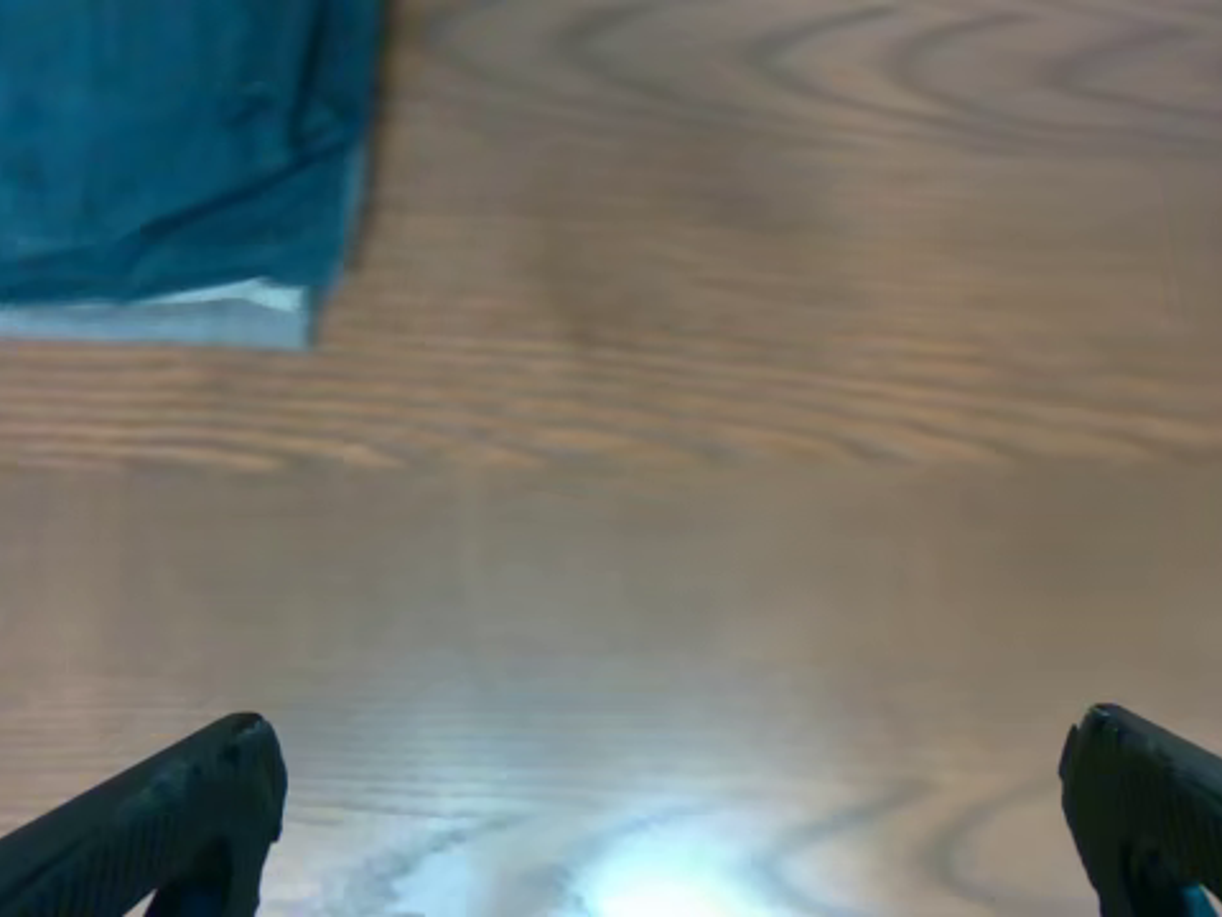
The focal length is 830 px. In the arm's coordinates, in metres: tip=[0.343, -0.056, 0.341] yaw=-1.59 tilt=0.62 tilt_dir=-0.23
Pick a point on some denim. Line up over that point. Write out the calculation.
Denim: at (113, 141)
Going straight down, the gripper lands at: (572, 619)
Error right in the image: about -0.216 m
Error up in the image: about 0.214 m
Image right, in the arm's axes = (cos(yaw), sin(yaw)) = (cos(-1.59), sin(-1.59)) = (-0.019, -1.000)
Image up, in the arm's axes = (-sin(yaw), cos(yaw)) = (1.000, -0.019)
Move = error right * image right + error up * image up = -0.216 * (-0.019, -1.000) + 0.214 * (1.000, -0.019) = (0.218, 0.212) m
Goal = tip + move = (0.343, -0.056) + (0.218, 0.212) = (0.561, 0.156) m
Length of the move = sqrt(0.218^2 + 0.212^2) = 0.304 m
Lined up already (within 0.02 m)? 0.304 >= 0.02, so no
